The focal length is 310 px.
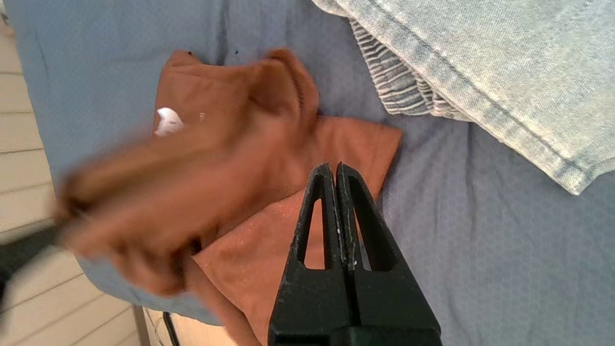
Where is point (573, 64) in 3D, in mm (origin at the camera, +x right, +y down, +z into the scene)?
(157, -65, 181)

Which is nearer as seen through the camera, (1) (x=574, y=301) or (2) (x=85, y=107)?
(1) (x=574, y=301)

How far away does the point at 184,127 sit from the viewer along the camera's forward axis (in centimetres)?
26.4

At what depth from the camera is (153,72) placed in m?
0.367

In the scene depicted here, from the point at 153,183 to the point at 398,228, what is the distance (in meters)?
0.220

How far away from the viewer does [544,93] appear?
0.192 metres

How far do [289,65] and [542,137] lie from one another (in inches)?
7.83

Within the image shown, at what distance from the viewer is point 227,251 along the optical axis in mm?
285

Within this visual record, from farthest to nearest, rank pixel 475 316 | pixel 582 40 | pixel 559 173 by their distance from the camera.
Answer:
pixel 475 316 > pixel 559 173 > pixel 582 40

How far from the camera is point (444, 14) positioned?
18.5 centimetres

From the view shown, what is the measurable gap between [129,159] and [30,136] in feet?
3.656

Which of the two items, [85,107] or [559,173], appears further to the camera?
[85,107]

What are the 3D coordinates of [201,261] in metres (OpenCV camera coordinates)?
(-0.101, 0.081, 0.290)

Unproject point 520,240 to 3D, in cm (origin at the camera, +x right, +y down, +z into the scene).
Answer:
(17.0, 5.3, 24.7)

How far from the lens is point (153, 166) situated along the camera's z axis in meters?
0.261

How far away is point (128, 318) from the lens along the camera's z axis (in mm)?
1457

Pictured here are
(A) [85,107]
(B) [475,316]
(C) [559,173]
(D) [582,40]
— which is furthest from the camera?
(A) [85,107]

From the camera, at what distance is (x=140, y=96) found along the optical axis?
0.381 m

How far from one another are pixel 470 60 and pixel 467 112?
0.033 m

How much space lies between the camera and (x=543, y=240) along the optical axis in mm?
240

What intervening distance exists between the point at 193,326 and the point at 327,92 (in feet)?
4.807

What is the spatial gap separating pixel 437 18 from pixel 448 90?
43 millimetres

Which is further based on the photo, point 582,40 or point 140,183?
point 140,183
